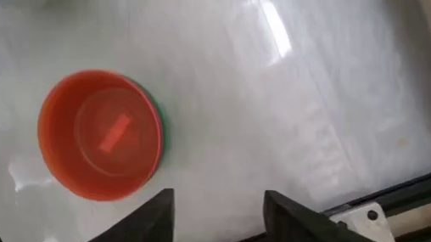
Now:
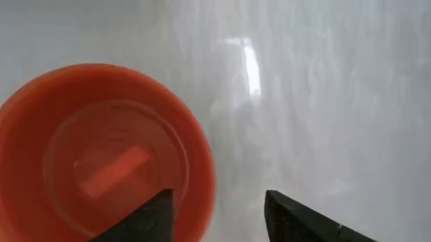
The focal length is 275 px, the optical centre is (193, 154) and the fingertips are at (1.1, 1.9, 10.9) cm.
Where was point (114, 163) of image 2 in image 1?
[113, 127]
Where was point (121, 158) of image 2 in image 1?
[116, 123]
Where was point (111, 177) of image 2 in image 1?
[114, 136]
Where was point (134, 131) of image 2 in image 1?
[121, 104]
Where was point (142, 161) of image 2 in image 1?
[128, 122]
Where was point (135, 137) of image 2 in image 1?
[121, 108]
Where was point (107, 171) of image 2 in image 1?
[111, 133]
